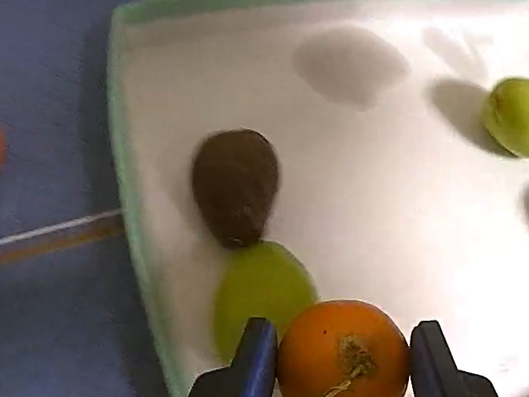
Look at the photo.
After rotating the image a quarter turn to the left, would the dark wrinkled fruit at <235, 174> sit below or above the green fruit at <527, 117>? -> below
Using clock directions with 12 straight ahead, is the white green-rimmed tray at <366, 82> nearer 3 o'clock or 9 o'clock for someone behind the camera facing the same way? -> 3 o'clock
